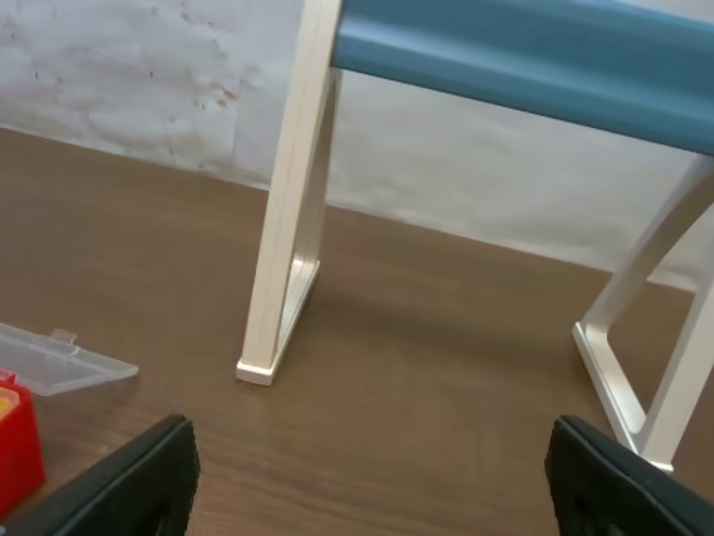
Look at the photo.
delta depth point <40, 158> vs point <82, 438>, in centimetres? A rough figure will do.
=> About 31cm further away.
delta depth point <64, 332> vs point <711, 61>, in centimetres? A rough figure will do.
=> About 8cm further away.
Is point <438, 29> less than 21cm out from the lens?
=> No
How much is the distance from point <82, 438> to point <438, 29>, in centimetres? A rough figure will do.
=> Looks like 31cm.
